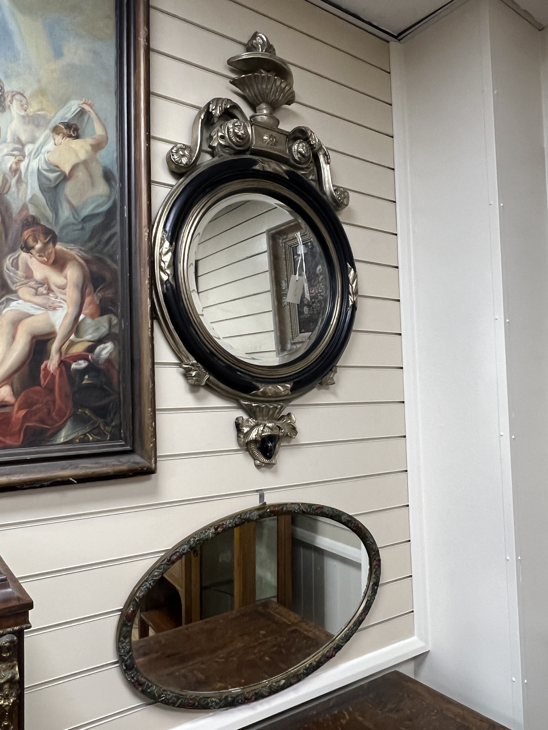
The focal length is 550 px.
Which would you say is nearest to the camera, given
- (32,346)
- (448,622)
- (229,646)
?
(32,346)

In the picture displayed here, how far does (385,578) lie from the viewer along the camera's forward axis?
1635 millimetres

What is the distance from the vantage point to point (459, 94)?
1624mm

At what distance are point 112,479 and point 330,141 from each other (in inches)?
44.8

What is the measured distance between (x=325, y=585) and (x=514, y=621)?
0.51 meters

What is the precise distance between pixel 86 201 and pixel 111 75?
30 cm

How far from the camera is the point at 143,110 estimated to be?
1212 mm

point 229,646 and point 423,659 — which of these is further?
point 423,659

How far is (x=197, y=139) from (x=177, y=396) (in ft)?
2.04

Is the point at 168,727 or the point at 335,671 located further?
the point at 335,671

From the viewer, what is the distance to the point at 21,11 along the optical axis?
43.5 inches

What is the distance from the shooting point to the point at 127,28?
1.22 meters

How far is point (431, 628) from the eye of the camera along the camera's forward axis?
1695 millimetres

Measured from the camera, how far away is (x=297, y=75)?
1.56m

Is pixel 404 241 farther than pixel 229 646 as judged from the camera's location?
Yes

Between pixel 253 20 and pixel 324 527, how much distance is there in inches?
54.8

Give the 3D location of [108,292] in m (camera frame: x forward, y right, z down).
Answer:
(1.17, -0.35, -0.15)

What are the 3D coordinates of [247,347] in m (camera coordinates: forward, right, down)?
(1.37, -0.07, -0.04)

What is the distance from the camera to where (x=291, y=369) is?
1.42m

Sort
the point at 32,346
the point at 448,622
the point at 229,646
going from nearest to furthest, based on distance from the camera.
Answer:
the point at 32,346
the point at 229,646
the point at 448,622

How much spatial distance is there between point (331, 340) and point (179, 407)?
0.48 meters

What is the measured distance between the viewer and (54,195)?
1122 mm

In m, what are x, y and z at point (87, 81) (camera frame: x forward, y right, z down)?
(1.18, -0.40, -0.61)
